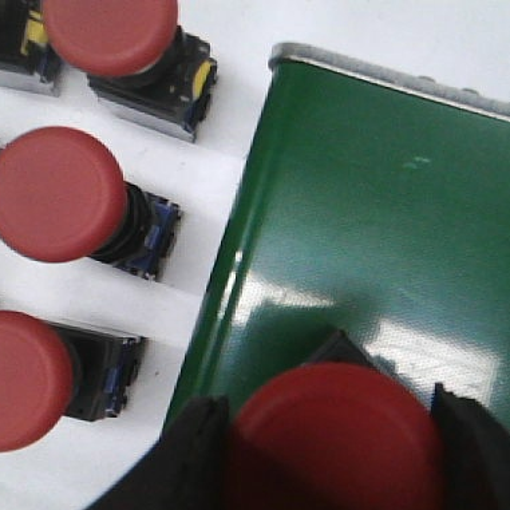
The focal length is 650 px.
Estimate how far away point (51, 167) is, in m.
0.180
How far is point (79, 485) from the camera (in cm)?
24.8
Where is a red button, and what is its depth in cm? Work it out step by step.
Location: (0, 378)
Opposite edges: (1, 311), (1, 450)
Size in pixels = 450 - 311 = 139 px
Real size ~ 3.7 cm
Distance from the camera = focal length * real size / size in pixels = 650 * 3.7 / 139 = 17.3 cm
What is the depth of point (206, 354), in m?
0.184
